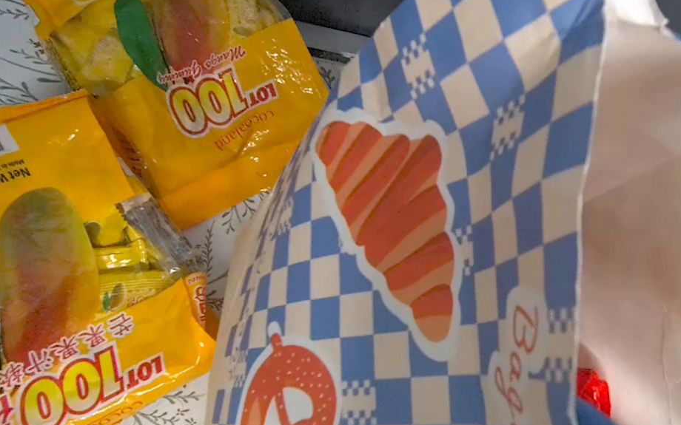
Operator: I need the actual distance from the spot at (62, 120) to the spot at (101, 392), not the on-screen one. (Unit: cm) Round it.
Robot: roughly 14 centimetres
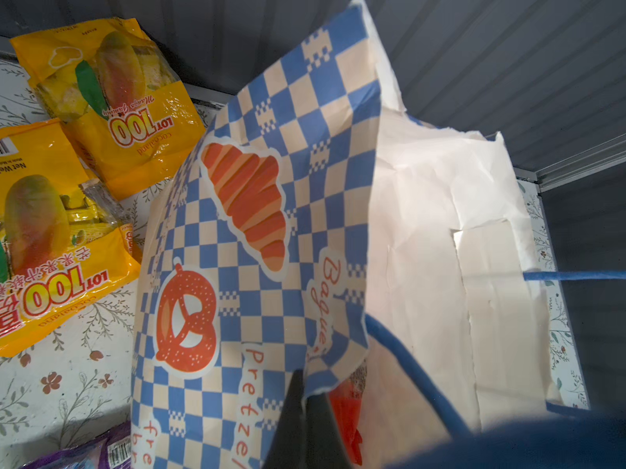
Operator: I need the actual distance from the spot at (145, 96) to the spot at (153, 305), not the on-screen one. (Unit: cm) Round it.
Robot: roughly 25 centimetres
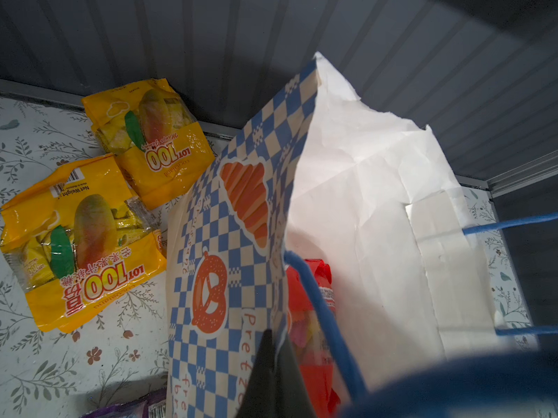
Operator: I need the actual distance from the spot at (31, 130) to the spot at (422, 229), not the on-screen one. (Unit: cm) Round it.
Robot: roughly 54 centimetres
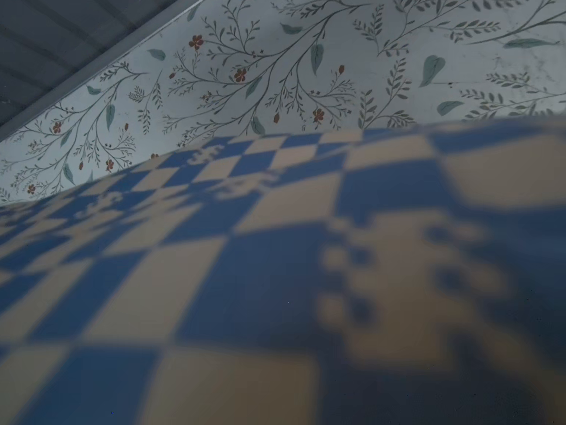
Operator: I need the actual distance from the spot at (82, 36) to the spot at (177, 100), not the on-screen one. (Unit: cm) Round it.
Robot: roughly 17 centimetres
